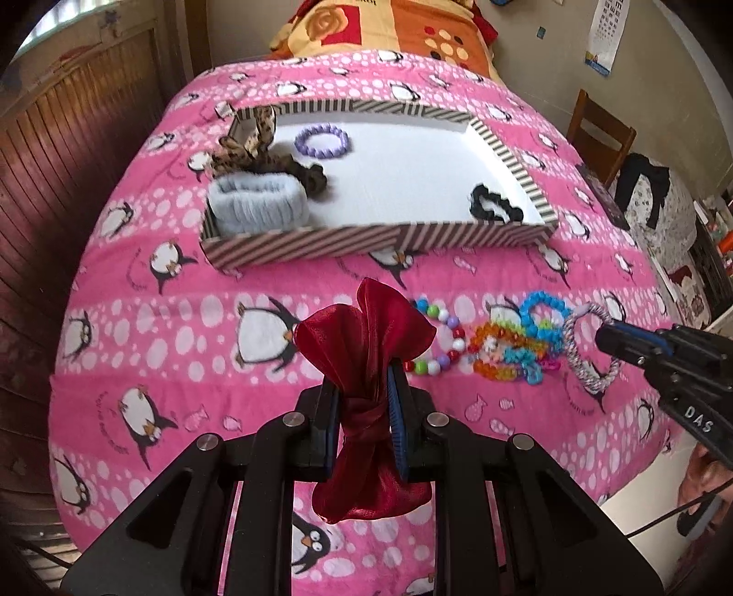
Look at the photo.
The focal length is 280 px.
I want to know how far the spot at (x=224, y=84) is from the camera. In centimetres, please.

~34.6 centimetres

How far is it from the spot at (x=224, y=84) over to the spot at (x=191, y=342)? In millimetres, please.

~462 millimetres

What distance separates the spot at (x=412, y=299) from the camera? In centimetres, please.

~21.2 centimetres

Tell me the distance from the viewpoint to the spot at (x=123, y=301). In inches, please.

~6.9 inches

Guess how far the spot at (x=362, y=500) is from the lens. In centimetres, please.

~9.3 centimetres

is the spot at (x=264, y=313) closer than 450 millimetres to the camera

yes

